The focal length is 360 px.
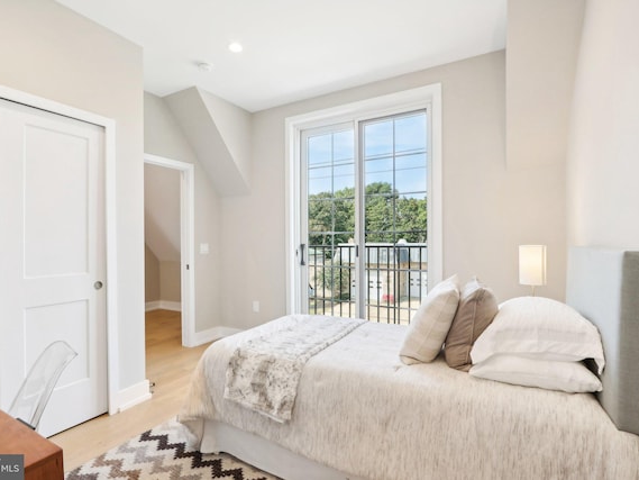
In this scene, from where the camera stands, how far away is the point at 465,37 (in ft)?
9.09

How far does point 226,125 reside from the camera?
3864mm

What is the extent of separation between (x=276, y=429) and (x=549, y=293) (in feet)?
7.73

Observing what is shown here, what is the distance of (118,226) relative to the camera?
2.58 meters

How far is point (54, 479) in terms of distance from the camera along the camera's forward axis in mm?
719

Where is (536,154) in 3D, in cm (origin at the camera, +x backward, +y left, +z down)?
(-284, -168, -67)

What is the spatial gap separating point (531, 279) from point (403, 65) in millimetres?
2061

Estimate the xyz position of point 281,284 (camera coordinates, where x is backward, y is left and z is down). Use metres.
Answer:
(-4.08, 0.44, 0.52)

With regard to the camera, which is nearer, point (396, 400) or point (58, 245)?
point (396, 400)

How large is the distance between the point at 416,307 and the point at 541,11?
96.3 inches

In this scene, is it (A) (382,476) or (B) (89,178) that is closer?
(A) (382,476)

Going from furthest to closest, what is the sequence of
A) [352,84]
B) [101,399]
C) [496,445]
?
[352,84] → [101,399] → [496,445]

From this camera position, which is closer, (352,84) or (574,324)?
(574,324)

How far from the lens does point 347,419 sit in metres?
1.55

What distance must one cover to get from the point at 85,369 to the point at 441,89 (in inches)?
141

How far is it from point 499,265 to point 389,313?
3.70 feet

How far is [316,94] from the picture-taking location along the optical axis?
3783mm

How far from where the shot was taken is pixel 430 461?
138 centimetres

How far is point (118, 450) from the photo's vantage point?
2.03 m

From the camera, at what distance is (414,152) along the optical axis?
3.47 meters

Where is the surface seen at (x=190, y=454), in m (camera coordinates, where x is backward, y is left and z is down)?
(-1.99, 0.74, 1.22)

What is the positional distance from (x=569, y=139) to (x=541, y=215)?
0.59m

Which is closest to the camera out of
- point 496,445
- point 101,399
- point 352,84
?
point 496,445
